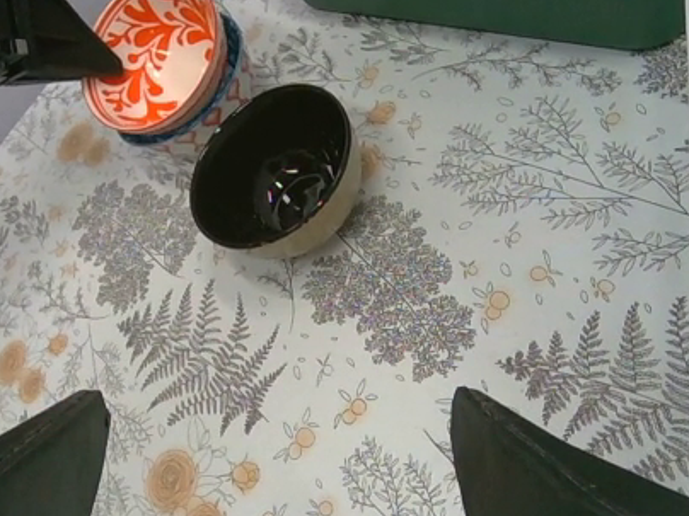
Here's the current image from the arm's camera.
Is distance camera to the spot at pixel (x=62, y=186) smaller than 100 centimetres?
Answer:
Yes
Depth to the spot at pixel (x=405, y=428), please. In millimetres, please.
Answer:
354 millimetres or so.
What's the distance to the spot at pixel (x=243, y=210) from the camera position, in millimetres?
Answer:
That's 443 millimetres.
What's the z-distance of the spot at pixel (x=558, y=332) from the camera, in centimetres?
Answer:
34.2 centimetres from the camera.
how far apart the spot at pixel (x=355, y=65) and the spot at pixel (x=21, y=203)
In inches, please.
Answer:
Close to 13.8 inches.
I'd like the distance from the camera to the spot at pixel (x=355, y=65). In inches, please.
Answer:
About 19.4 inches.
